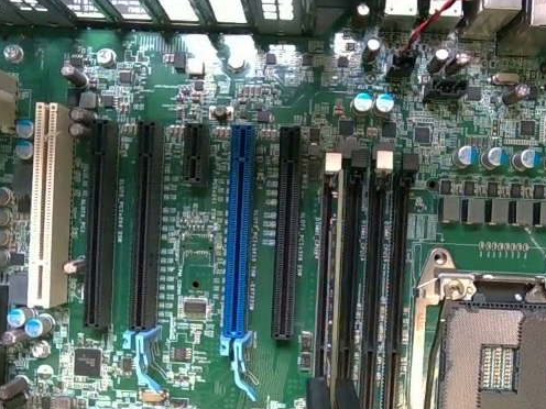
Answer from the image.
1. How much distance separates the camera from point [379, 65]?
19.2 centimeters
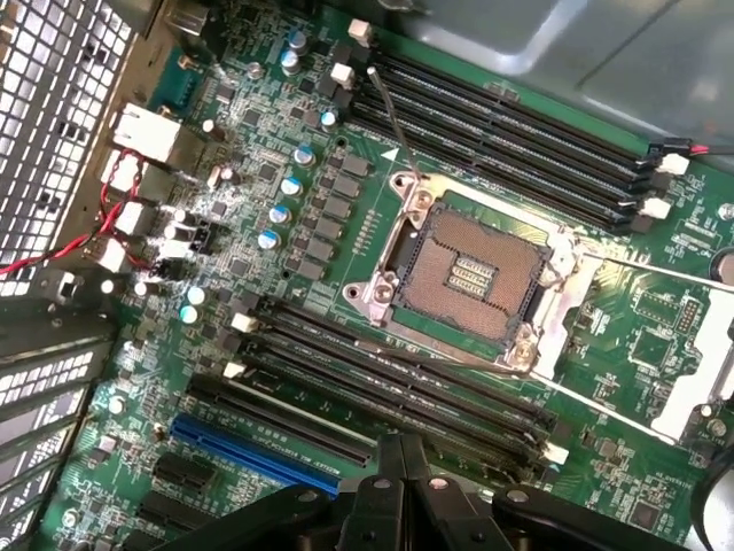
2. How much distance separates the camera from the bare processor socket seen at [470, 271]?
21.1 centimeters
